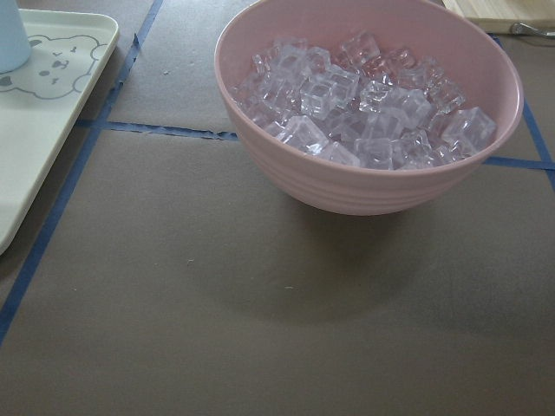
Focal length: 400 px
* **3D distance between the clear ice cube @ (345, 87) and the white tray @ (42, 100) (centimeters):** 27.2
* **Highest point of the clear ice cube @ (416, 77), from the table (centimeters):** 6.5
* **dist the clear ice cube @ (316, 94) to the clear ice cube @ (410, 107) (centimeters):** 6.9
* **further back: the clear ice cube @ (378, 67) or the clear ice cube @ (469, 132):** clear ice cube @ (378, 67)
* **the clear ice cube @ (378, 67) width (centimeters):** 2.1
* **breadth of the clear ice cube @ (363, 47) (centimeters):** 2.6
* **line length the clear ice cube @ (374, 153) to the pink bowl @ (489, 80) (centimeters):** 11.3
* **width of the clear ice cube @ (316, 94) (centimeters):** 2.3
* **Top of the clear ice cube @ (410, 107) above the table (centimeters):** 6.6
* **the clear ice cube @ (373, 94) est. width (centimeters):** 1.7
